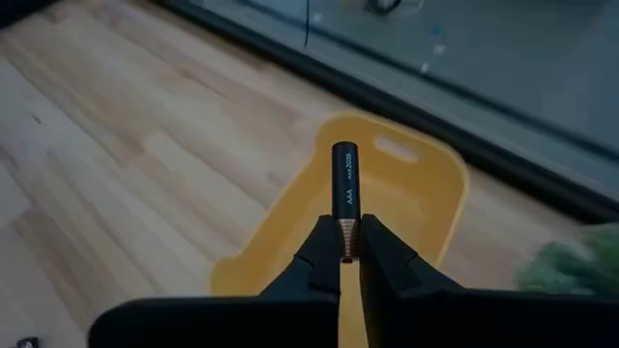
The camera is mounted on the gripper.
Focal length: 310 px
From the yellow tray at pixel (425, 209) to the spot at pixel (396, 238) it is 154 millimetres.
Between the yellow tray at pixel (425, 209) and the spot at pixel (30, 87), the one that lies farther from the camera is the spot at pixel (30, 87).
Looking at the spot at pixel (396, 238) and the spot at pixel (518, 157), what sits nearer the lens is the spot at pixel (396, 238).
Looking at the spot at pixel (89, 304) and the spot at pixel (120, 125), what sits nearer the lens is the spot at pixel (89, 304).
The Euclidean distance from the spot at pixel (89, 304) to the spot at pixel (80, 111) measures 207 millimetres.
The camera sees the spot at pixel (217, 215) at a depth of 251 millimetres.
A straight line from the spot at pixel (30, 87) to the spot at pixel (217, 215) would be 293 millimetres long.
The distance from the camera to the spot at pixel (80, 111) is 325 millimetres.
